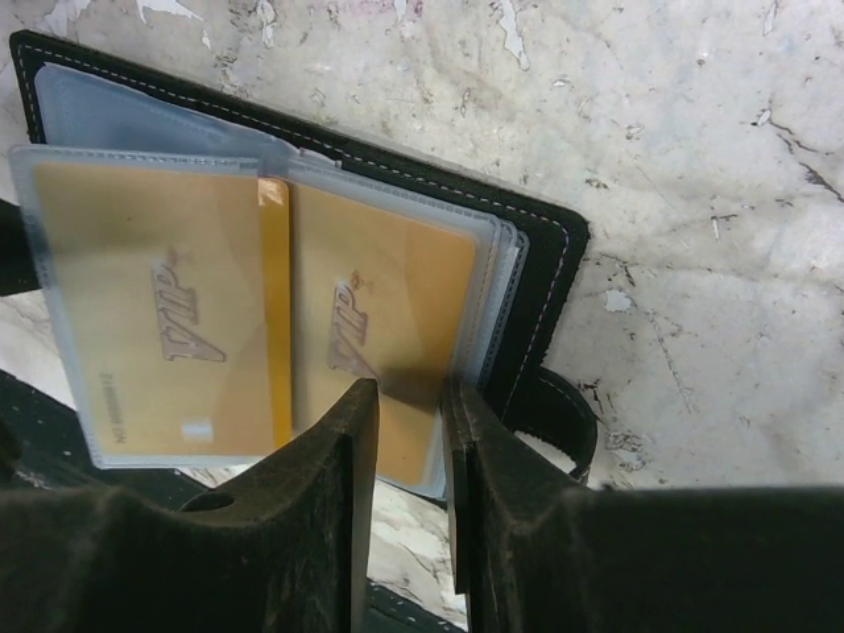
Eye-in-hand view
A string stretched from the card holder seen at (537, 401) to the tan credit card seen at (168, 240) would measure 9.7 cm.
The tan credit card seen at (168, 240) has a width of 5.4 cm.
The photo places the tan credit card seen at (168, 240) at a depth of 13.3 cm.
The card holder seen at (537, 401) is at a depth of 14.5 cm.
